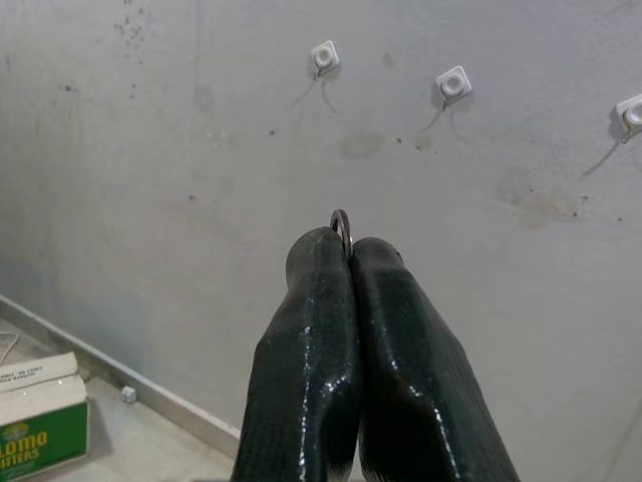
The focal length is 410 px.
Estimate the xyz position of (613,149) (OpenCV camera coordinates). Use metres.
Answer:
(0.393, -0.117, 0.539)

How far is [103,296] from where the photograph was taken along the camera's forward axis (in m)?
1.044

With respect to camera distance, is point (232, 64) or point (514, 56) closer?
point (514, 56)

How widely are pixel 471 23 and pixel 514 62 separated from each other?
8.4 cm

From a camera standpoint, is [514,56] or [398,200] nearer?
[514,56]

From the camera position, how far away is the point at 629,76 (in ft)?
1.700

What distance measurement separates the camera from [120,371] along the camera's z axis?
106.1 cm

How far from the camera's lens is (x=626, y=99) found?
524 millimetres

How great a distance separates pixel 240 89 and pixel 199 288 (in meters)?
0.433

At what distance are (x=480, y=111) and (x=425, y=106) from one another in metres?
0.082

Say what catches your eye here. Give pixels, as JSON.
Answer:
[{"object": "keys", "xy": [341, 224]}]

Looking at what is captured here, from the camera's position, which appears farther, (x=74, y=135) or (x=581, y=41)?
(x=74, y=135)

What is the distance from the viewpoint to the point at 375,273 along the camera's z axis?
0.074 m

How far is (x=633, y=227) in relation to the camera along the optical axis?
0.546 meters

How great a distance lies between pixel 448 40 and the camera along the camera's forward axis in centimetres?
59.6

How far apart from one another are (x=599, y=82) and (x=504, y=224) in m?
0.222

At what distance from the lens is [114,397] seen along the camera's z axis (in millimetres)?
1049

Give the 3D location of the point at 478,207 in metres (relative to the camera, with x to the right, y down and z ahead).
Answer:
(0.245, -0.045, 0.625)
